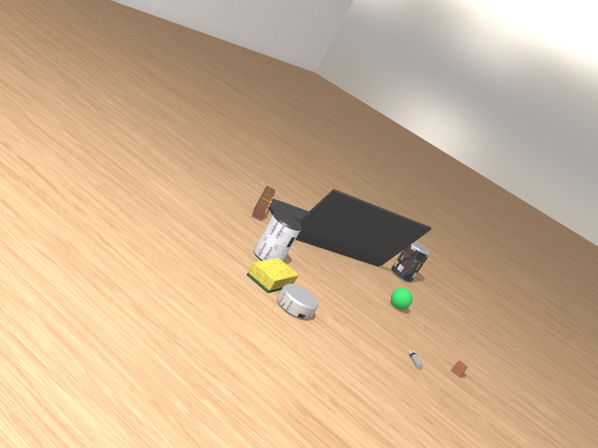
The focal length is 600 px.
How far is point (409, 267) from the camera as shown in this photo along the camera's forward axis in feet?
5.86

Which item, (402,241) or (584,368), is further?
(584,368)

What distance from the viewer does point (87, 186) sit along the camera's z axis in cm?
129.3

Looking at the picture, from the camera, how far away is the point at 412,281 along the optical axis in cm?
184.9

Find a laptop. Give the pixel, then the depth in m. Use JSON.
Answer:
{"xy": [353, 228], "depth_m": 1.629}

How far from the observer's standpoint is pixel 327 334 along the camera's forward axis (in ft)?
4.11

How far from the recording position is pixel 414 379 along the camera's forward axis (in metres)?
1.27

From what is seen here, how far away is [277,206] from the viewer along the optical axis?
178.5 cm

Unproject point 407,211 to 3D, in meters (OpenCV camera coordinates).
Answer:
(0.487, -0.055, 2.686)

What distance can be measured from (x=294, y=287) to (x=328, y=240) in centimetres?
40.0

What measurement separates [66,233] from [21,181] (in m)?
0.18

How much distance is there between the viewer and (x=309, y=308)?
124.0cm

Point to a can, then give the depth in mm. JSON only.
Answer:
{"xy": [297, 301], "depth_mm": 1233}

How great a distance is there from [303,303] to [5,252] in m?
0.57

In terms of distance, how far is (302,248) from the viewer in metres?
1.62

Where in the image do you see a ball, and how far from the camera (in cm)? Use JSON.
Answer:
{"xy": [401, 298], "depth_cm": 154.7}

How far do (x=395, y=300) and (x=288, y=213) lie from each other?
42.7 cm

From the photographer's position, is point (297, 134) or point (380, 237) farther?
point (297, 134)

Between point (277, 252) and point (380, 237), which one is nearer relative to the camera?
point (277, 252)

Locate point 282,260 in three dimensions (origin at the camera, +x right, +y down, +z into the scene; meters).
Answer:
(-0.038, 0.086, 1.425)
